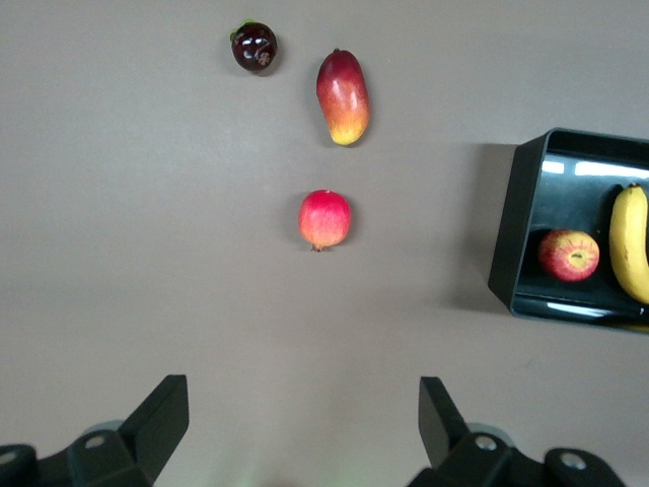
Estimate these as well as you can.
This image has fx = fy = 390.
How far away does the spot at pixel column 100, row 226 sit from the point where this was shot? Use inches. 23.8
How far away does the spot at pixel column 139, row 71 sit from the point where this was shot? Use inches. 22.3
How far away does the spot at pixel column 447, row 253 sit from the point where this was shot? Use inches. 23.6
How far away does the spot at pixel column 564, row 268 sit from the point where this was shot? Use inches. 20.9
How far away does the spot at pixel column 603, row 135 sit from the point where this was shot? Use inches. 18.3
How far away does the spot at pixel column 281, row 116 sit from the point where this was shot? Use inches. 22.5
